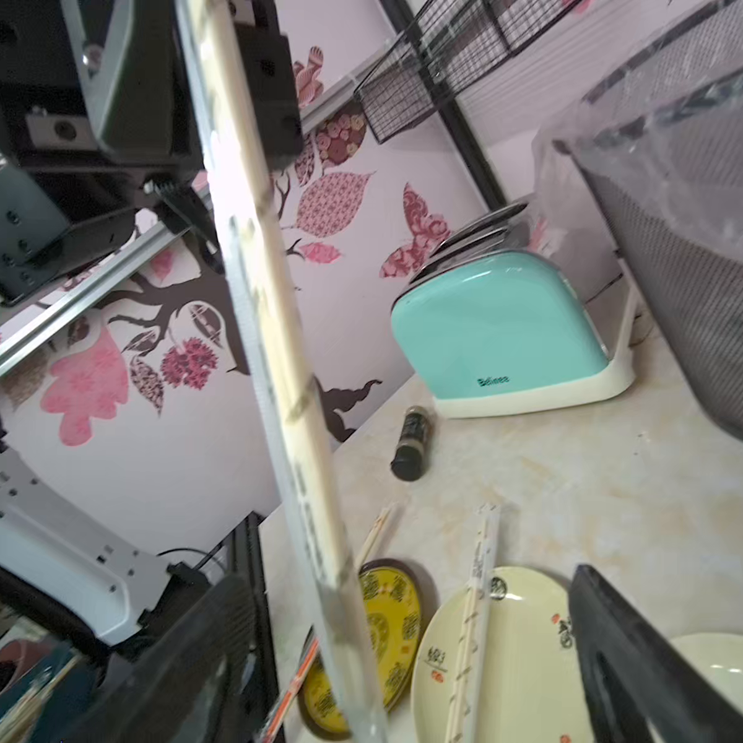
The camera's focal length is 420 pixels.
* **gripper proximity winner the teal toaster located at (x=491, y=323) vs the cream flower-printed plate located at (x=532, y=690):** The cream flower-printed plate
